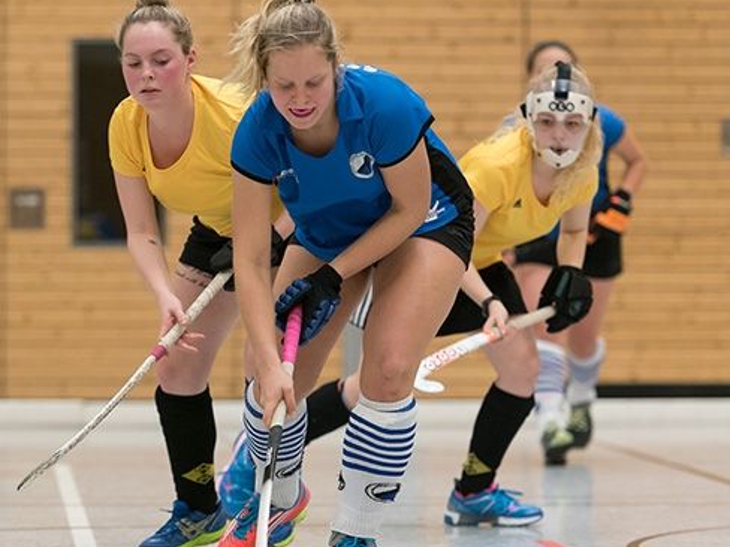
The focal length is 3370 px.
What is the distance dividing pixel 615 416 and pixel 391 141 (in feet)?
42.1

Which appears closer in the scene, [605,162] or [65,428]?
[605,162]

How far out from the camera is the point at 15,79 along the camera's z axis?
20.5m

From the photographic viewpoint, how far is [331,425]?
10.6 meters

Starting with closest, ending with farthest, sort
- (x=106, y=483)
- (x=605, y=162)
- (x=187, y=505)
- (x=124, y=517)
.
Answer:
(x=187, y=505)
(x=124, y=517)
(x=106, y=483)
(x=605, y=162)

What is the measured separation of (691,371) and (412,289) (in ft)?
44.7

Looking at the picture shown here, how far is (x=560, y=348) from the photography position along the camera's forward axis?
13827 mm

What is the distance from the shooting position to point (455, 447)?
647 inches

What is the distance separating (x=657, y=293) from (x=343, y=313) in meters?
13.2

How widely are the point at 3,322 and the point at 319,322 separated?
42.9ft

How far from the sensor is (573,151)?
33.1ft

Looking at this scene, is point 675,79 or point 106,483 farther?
point 675,79

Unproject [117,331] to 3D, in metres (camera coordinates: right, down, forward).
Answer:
(-1.49, 0.35, 20.30)

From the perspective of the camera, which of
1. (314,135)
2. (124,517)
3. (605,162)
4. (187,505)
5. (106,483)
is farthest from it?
(605,162)

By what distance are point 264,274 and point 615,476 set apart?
19.5 feet

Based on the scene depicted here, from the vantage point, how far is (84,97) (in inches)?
810

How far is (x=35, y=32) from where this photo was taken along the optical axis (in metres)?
20.5

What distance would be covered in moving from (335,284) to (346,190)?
221 millimetres

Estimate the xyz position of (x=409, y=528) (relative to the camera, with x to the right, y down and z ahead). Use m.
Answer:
(0.13, 0.75, 9.92)

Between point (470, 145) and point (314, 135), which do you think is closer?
point (314, 135)

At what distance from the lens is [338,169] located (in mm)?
7327

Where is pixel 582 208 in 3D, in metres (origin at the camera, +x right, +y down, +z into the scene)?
(0.68, -0.20, 10.43)

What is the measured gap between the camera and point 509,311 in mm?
10378
